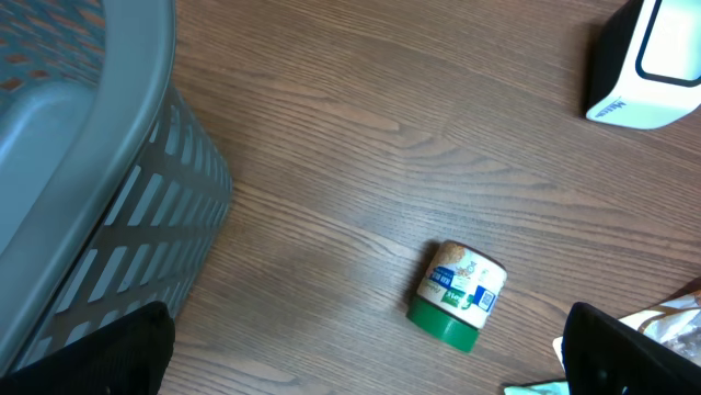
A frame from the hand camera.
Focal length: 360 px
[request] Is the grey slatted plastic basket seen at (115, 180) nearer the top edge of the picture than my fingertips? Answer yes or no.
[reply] Yes
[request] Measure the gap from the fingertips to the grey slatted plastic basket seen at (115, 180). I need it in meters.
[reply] Around 0.076 m
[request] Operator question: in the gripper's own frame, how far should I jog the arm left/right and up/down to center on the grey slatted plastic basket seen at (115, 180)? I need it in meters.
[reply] 0.065 m left, 0.033 m up
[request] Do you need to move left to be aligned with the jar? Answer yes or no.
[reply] No
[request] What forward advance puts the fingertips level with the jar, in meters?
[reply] Around 0.166 m
